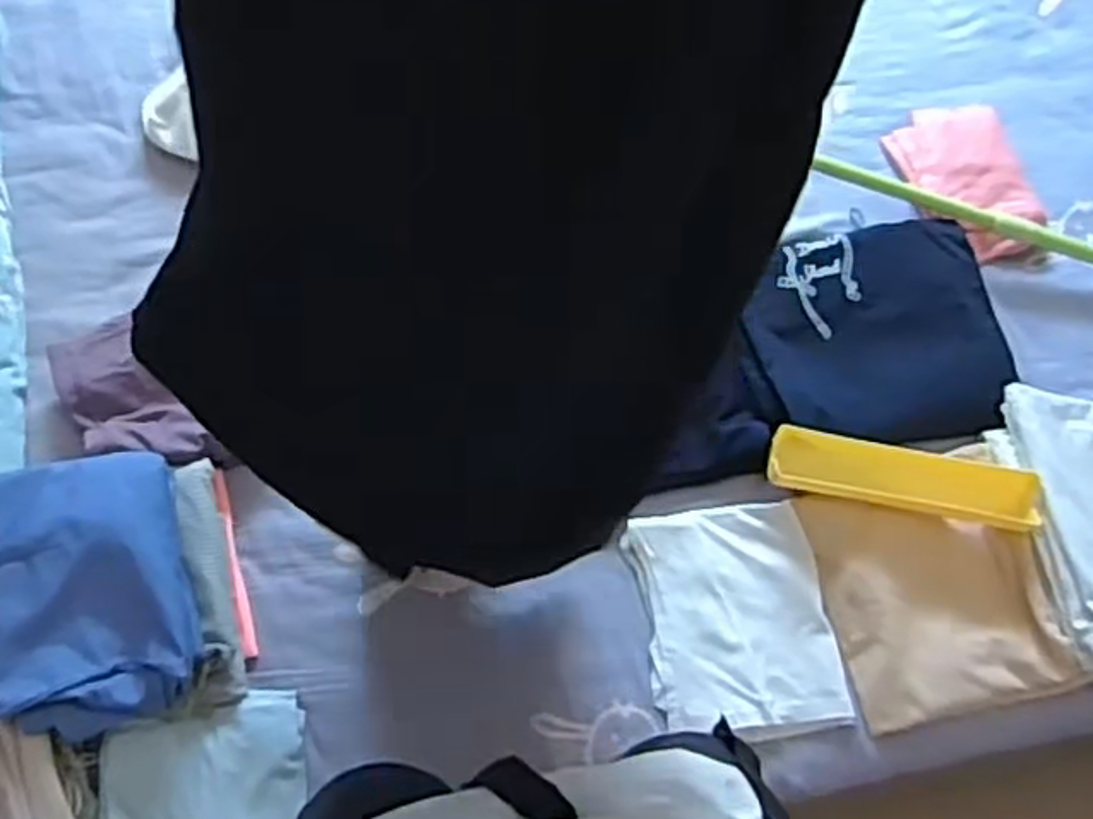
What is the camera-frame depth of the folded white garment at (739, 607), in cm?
102.4
